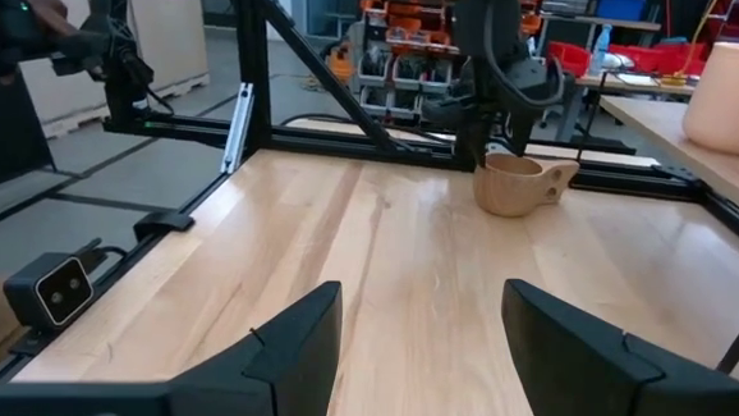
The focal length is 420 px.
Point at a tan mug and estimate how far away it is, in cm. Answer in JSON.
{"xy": [521, 183], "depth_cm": 52.9}
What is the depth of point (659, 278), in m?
0.463
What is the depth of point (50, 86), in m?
2.715
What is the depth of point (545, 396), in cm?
8.3
